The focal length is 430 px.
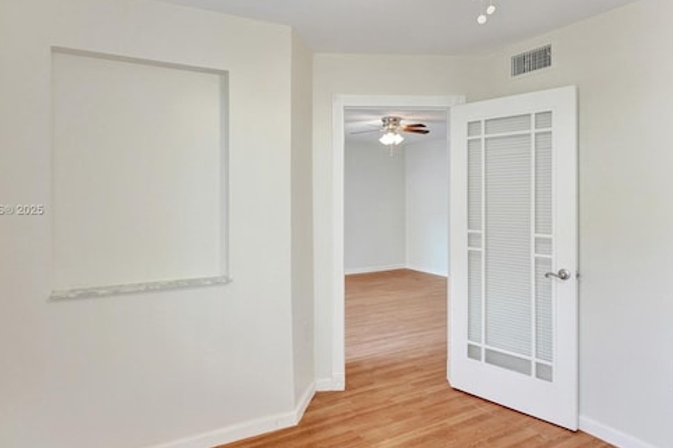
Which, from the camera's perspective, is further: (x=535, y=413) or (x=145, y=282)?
(x=535, y=413)

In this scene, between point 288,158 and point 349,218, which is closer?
point 288,158

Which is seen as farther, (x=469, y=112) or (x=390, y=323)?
(x=390, y=323)

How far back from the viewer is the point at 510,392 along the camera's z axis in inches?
124

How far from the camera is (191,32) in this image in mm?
2428

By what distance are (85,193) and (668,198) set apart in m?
3.17

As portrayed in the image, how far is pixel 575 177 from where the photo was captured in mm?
2820

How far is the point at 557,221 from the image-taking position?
288cm

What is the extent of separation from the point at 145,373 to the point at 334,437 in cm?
121

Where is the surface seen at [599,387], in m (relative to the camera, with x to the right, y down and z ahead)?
(1.63, 1.01, 2.81)

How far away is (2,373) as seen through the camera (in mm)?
1994

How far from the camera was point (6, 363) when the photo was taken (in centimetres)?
200

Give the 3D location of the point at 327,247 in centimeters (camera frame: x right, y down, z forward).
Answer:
(-8, 18, 337)

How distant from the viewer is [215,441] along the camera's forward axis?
2.57 metres

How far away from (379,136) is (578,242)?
5.10 metres

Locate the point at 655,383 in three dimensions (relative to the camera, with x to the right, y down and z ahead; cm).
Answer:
(179, 89, 256)

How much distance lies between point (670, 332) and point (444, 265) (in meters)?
5.85

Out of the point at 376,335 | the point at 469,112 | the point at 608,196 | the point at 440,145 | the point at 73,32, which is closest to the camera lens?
the point at 73,32

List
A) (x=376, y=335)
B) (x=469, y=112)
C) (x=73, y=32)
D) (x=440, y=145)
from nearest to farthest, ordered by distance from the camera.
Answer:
(x=73, y=32), (x=469, y=112), (x=376, y=335), (x=440, y=145)

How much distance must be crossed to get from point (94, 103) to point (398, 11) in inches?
71.8

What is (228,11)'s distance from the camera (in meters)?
2.48

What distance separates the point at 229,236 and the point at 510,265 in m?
1.98

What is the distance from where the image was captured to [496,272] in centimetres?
323
